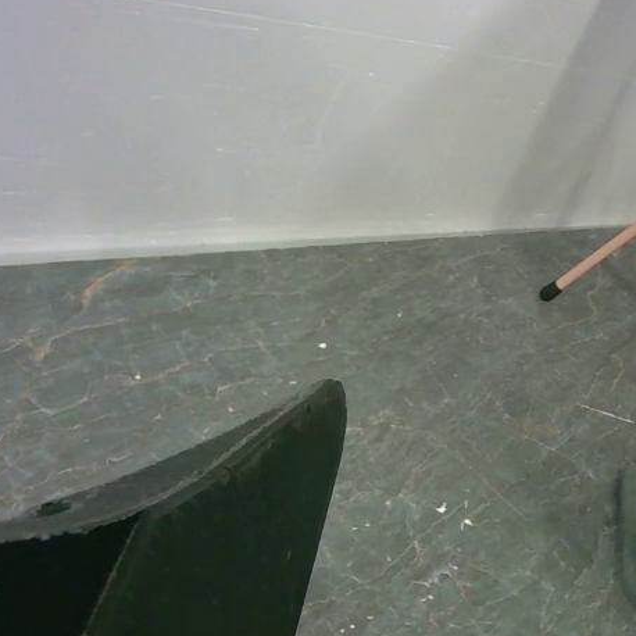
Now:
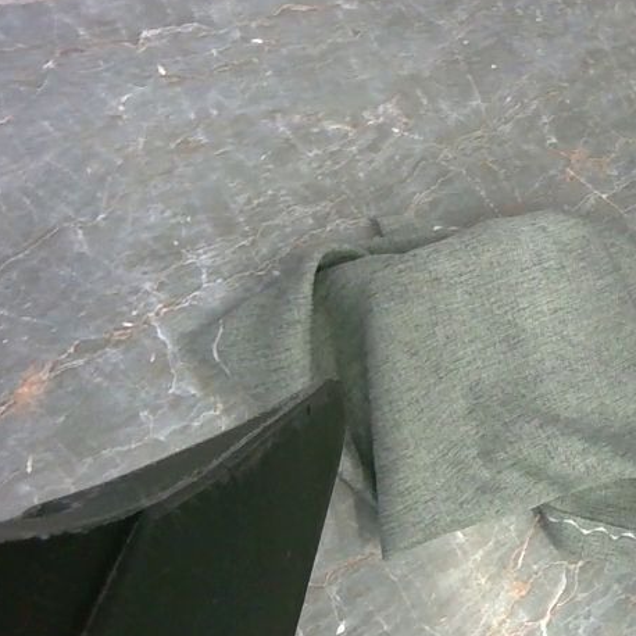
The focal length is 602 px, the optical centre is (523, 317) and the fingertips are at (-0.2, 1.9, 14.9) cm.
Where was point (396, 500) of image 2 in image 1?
out of view
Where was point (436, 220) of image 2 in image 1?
[430, 483]
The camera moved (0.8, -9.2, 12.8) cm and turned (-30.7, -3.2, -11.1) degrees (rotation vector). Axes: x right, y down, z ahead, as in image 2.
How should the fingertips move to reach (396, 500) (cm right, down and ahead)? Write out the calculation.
Match in image 1: out of view, so can't triangulate
Depth ≈ 31.9 cm
Right of the camera = (x − centre x) × depth / focal length = (396 − 523) × 31.9 / 602 = -6.7 cm
Down from the camera = (y − centre y) × depth / focal length = (500 − 317) × 31.9 / 602 = 9.7 cm
Offset = (right, down, depth) − fingertips = (-6.7, 9.7, 31.9) − (-0.2, 1.9, 14.9) = (-6.5, 7.8, 17.0) cm
If I closed now, would that point be between the fingertips? no
